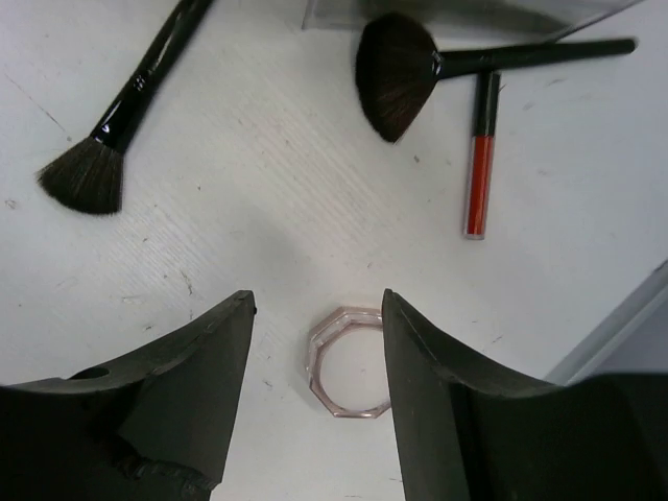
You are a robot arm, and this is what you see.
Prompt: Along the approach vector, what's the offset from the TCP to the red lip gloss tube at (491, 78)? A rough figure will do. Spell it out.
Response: Sixteen centimetres.

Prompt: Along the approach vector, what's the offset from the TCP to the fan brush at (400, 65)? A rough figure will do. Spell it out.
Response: Fifteen centimetres.

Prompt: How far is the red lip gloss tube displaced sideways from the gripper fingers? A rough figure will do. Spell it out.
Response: Ten centimetres right.

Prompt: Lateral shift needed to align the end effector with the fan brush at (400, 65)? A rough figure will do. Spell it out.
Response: Four centimetres right.

